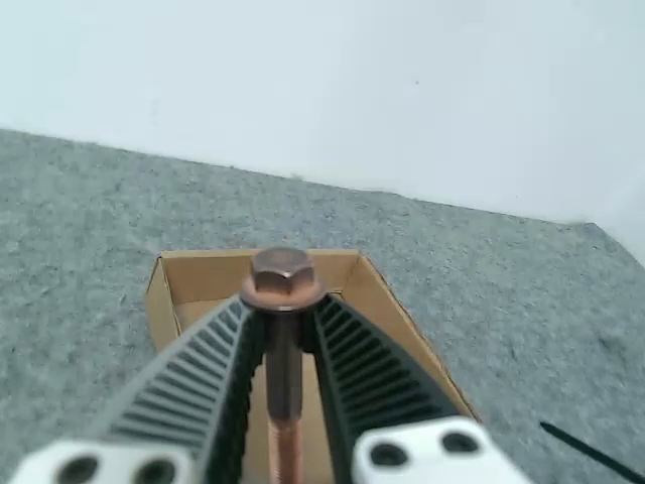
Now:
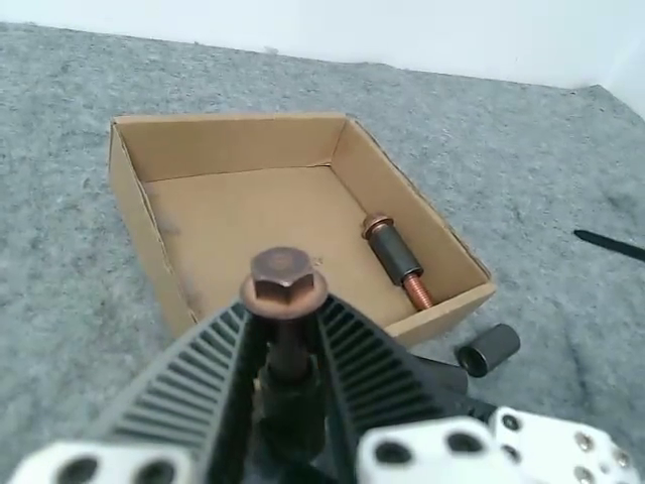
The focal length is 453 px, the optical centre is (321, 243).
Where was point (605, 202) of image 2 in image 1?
[596, 343]
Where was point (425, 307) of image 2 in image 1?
hidden
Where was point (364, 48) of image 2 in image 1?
[378, 180]
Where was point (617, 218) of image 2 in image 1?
[607, 361]
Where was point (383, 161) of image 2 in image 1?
[389, 298]
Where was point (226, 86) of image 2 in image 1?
[254, 209]
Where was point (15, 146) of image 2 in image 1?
[67, 260]
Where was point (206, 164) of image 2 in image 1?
[231, 290]
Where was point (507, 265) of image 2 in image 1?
[500, 406]
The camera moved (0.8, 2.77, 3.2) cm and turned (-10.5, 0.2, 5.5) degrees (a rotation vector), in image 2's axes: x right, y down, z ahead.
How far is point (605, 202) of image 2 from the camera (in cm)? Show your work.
In image 1: (596, 343)
Lens distortion: small
With the camera's turn undone = (596, 343) rotated by (10.5, -0.2, -5.5) degrees = (593, 232)
Shift in y = 232 - 202 = 30 px
Pixels from centre = 232 - 243 = -11 px
Depth = (focal length * move down - pixels from centre * move ahead) / shift = (453 * 2.77 - (-11) * 3.2) / 30 = (1254.81 - (-35.2)) / 30 = 1290.01 / 30 = 43.0 cm
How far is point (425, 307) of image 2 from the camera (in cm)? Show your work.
In image 1: hidden, so can't triangulate
Depth ≈ 25.2 cm
